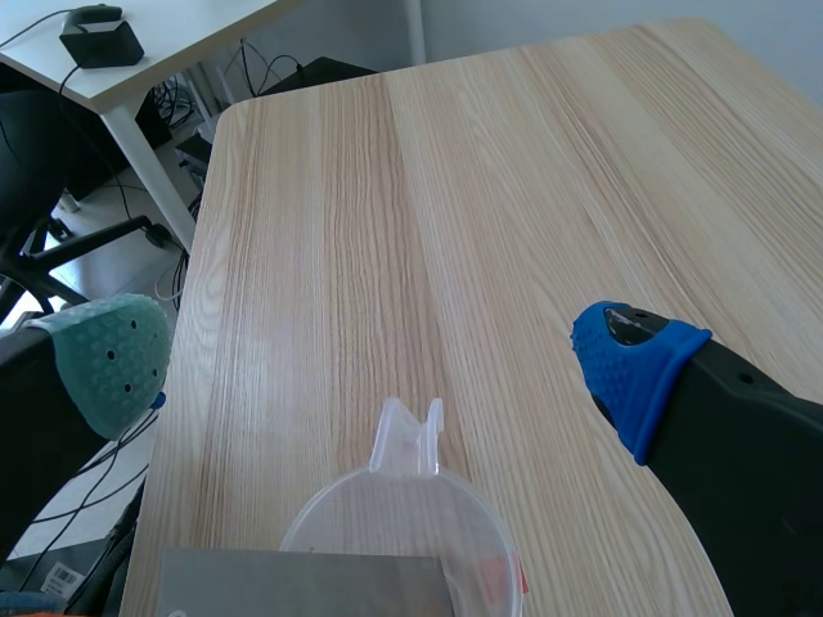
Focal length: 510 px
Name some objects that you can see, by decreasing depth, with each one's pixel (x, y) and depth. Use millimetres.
1. black office chair: [37, 145]; 1134 mm
2. black plastic device: [324, 70]; 1034 mm
3. white desk: [174, 35]; 747 mm
4. black plastic device: [95, 36]; 648 mm
5. clear plastic lid: [403, 501]; 288 mm

